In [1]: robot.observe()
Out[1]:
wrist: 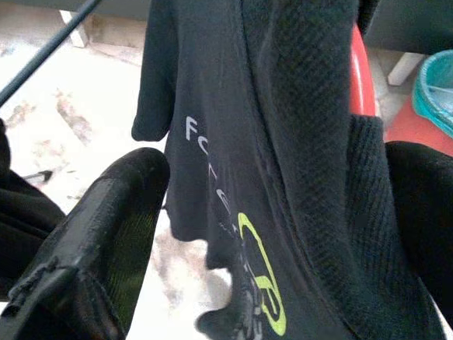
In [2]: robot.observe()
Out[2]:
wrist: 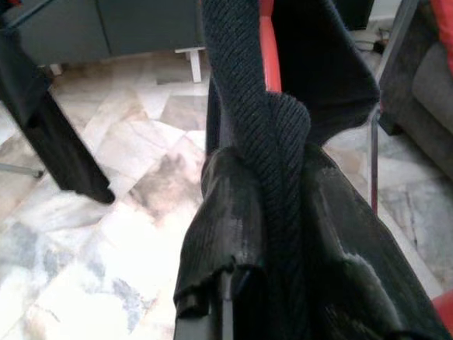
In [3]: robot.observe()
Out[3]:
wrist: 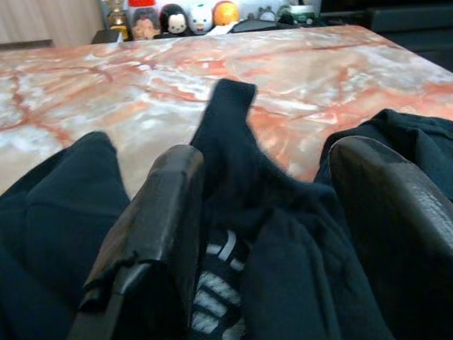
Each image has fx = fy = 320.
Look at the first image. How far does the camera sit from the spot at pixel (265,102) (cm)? 7 cm, roughly.
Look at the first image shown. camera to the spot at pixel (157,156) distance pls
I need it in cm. 9 cm or so.
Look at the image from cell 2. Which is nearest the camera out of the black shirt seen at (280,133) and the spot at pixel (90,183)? I'd say the black shirt seen at (280,133).
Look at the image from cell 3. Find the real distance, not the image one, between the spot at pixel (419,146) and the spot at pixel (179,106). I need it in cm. roughly 28 cm
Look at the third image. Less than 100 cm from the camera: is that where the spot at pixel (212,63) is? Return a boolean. True
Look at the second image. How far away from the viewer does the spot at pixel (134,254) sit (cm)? It's 91 cm away.
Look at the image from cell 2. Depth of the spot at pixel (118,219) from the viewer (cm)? Its depth is about 100 cm.
